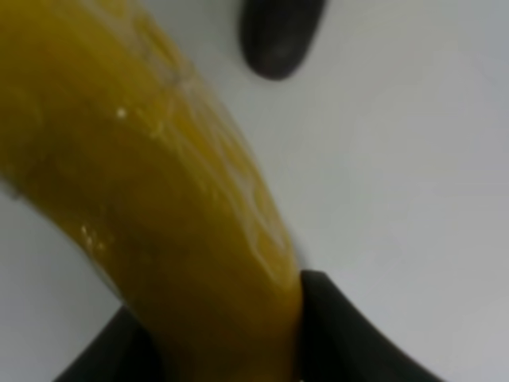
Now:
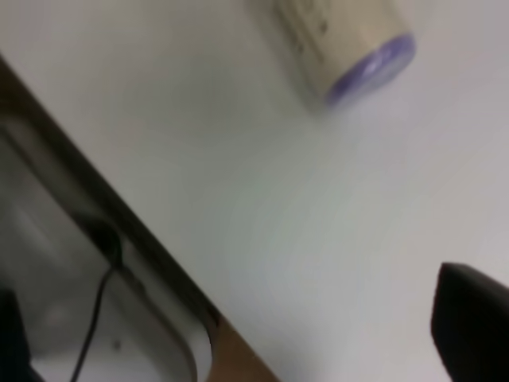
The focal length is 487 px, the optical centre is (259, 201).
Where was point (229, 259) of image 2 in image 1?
out of view
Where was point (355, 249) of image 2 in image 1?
out of view
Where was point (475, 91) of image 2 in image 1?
[391, 320]
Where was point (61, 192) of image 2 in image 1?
out of view
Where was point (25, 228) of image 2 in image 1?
out of view
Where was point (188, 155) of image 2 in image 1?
out of view
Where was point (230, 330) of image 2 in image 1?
out of view
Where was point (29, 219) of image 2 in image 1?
out of view
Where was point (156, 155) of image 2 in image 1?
out of view
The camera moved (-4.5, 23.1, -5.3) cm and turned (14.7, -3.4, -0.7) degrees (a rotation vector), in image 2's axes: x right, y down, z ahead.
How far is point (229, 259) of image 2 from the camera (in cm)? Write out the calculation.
Match in image 1: out of view, so can't triangulate
Estimated depth ≈ 32.9 cm
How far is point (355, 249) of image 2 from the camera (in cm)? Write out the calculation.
Match in image 1: out of view, so can't triangulate
Estimated depth ≈ 32.8 cm
